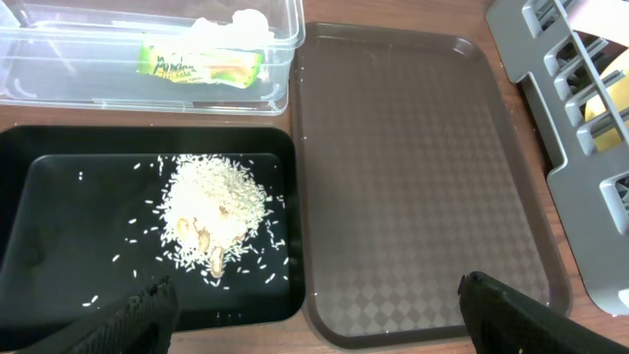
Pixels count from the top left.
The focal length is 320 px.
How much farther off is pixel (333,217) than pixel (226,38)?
60 mm
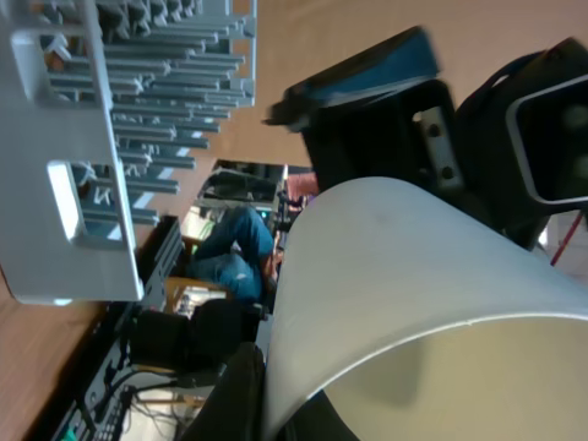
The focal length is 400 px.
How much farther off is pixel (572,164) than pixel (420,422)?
27 mm
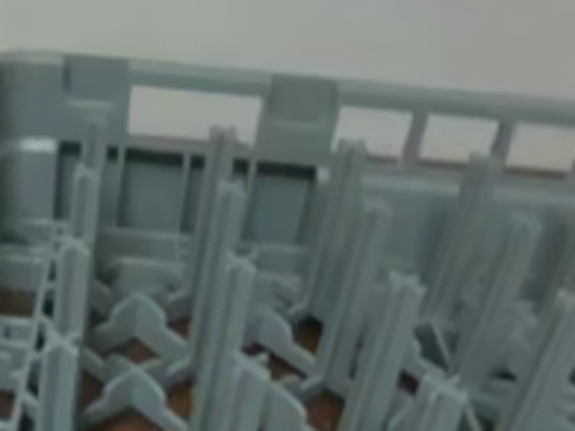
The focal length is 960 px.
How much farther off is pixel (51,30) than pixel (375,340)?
231 mm
